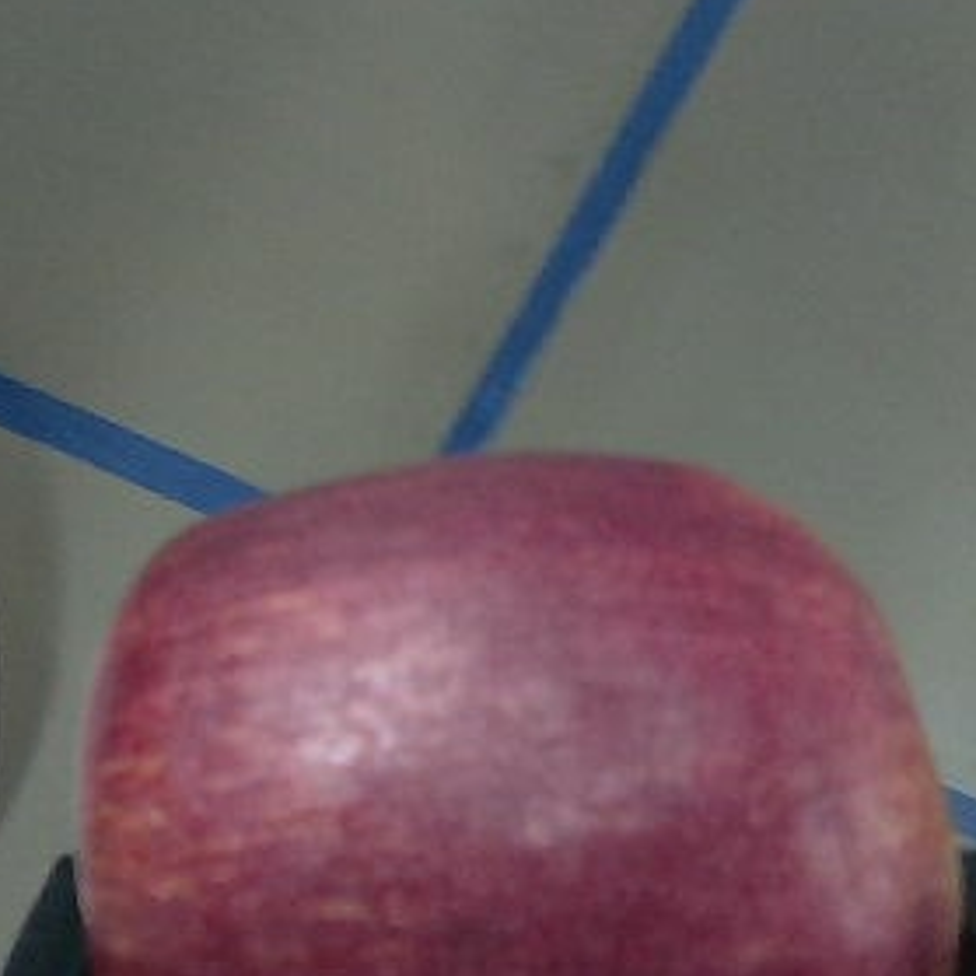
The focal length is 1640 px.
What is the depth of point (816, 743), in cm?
12.7
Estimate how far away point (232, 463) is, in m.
0.335
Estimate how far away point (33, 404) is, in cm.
32.1
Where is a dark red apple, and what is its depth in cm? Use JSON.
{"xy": [519, 855], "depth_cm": 12.1}
